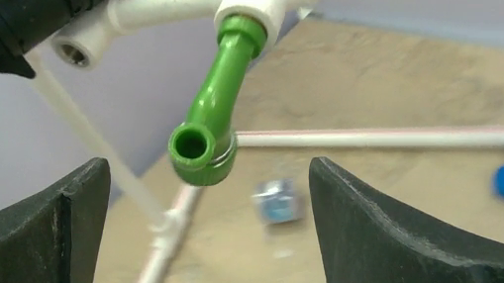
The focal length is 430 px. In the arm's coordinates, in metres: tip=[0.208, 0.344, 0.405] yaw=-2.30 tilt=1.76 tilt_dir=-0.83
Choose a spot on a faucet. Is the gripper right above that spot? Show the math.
Faucet: at (213, 115)
Where the gripper would land: below the image
Gap right in the image ≈ -0.007 m
Gap up in the image ≈ 0.053 m
Image right, in the arm's axes = (cos(yaw), sin(yaw)) = (cos(-2.30), sin(-2.30)) = (-0.666, -0.746)
Image up, in the arm's axes = (-sin(yaw), cos(yaw)) = (0.746, -0.666)
Move = gap right * image right + gap up * image up = -0.007 * (-0.666, -0.746) + 0.053 * (0.746, -0.666) = (0.044, -0.030) m
New position = tip + move = (0.208, 0.344) + (0.044, -0.030) = (0.252, 0.314) m
Length of the move = sqrt(0.044^2 + (-0.030)^2) = 0.053 m
Lined up (within 0.02 m)? 0.053 >= 0.02, so no
